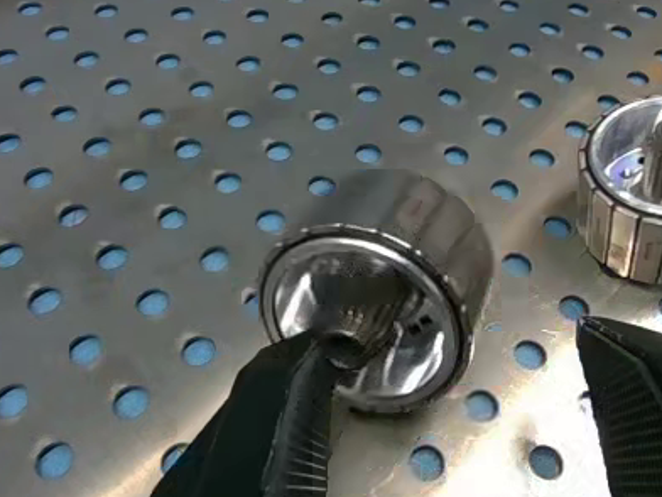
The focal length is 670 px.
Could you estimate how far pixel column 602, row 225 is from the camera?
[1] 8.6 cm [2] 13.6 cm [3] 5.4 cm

[2] 13.6 cm

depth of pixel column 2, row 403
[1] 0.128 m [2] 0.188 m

[1] 0.128 m

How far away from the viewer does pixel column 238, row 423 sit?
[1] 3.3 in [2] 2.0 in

[1] 3.3 in

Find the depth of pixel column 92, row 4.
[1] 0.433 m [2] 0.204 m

[2] 0.204 m

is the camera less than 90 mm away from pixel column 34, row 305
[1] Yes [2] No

[2] No

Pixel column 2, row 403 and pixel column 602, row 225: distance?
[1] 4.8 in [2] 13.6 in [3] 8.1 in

[1] 4.8 in

